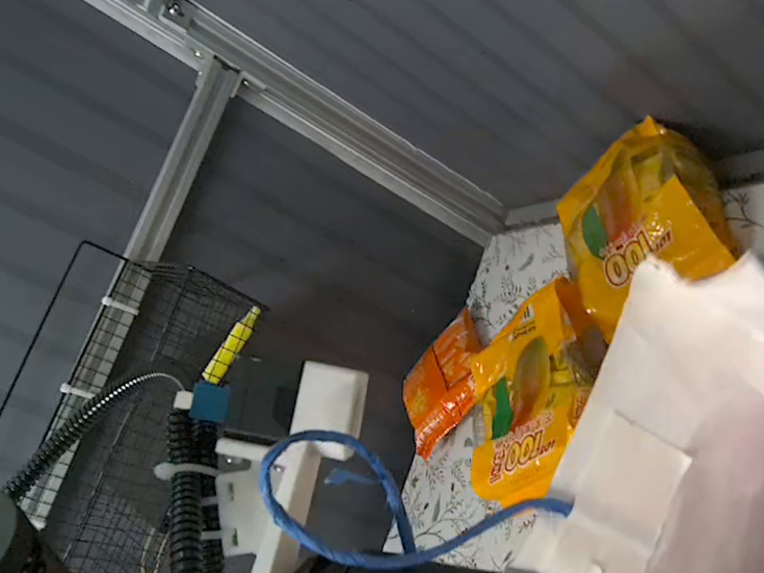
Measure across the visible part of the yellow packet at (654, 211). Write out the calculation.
Actual span ≈ 14.1 cm
Edges: (569, 262), (714, 176)
Span in the image = √((714 - 569)² + (262 - 176)²) = 169 px
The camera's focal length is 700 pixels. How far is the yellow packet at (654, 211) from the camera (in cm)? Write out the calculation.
Depth = focal length · actual span / span in the image = 700 · 14.1 / 169 = 58.4 cm
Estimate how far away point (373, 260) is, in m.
0.875
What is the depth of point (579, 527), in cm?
25.9
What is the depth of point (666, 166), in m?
0.586
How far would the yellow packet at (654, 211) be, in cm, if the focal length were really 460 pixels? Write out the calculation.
Depth = focal length · actual span / span in the image = 460 · 14.1 / 169 = 38.4 cm
